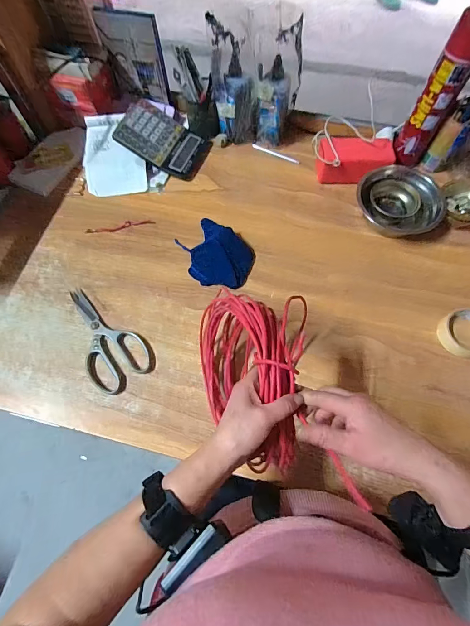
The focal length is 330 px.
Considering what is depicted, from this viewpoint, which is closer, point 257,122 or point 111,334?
point 111,334

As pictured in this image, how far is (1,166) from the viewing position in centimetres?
74.7

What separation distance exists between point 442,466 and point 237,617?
20.6 centimetres

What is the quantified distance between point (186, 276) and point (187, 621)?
1.747 ft

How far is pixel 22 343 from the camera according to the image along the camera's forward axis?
0.602 meters

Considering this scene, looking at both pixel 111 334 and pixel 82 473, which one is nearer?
pixel 111 334

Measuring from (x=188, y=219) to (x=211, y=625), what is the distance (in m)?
0.644

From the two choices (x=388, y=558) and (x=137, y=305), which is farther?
(x=137, y=305)

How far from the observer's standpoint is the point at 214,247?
2.121 feet

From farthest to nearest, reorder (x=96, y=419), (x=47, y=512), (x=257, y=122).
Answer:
(x=47, y=512) > (x=257, y=122) > (x=96, y=419)

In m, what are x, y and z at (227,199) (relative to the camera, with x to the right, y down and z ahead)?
(-0.017, -0.247, 0.710)

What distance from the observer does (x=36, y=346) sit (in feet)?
1.967

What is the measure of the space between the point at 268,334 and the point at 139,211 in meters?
0.486

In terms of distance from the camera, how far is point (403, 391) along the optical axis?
55.5cm

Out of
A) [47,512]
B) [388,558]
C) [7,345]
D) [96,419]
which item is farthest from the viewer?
[47,512]

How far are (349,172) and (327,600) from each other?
2.423ft

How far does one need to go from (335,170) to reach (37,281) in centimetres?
66.9

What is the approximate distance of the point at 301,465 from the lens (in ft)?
1.657

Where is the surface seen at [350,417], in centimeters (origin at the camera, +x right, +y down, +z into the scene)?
(11.1, 10.0, 31.1)

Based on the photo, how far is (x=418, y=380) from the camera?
0.565 metres

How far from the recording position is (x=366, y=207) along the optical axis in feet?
2.216

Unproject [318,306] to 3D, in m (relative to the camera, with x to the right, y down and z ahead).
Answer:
(0.157, -0.012, 0.616)

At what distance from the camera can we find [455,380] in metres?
0.568
